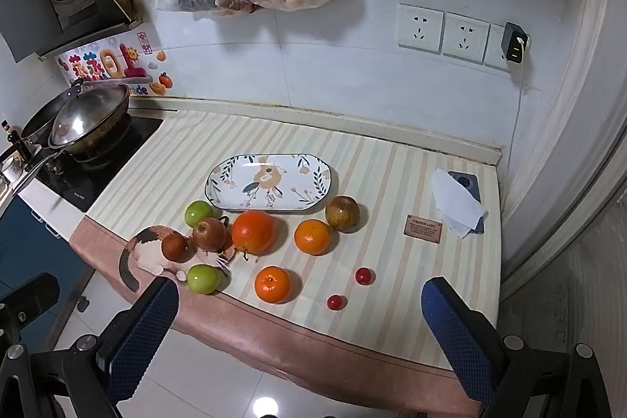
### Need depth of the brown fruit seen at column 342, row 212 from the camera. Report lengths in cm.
Approx. 51.5 centimeters.

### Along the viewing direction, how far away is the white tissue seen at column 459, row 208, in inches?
Approx. 20.3 inches.

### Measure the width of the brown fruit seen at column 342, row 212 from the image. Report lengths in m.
Approx. 0.062 meters.

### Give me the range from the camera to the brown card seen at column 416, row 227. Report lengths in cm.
Approx. 53.4 centimeters.

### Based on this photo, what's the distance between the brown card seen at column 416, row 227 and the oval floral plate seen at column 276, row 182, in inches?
Approx. 12.1 inches.

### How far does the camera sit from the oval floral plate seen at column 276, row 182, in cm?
Approx. 63.9 centimeters.

